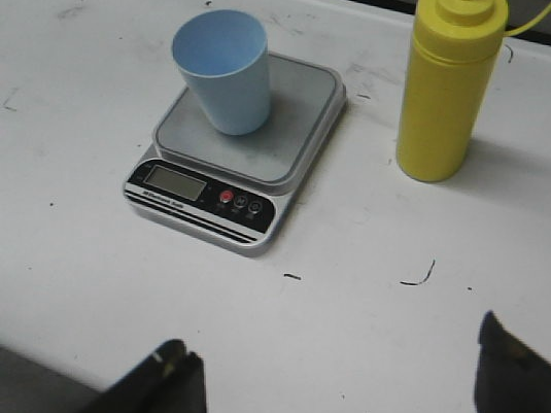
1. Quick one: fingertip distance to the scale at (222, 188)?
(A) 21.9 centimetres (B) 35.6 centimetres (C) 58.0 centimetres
B
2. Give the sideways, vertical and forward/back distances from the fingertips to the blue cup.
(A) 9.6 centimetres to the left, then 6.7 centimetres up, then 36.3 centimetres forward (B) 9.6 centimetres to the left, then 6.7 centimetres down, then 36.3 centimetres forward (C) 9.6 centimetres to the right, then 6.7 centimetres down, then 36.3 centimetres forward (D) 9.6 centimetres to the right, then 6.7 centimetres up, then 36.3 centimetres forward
A
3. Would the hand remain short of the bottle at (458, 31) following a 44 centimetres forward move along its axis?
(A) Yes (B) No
B
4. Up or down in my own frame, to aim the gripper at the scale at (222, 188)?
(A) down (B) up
A
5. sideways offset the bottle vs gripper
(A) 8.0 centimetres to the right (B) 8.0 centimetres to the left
A
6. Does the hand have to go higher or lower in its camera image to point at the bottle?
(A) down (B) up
B
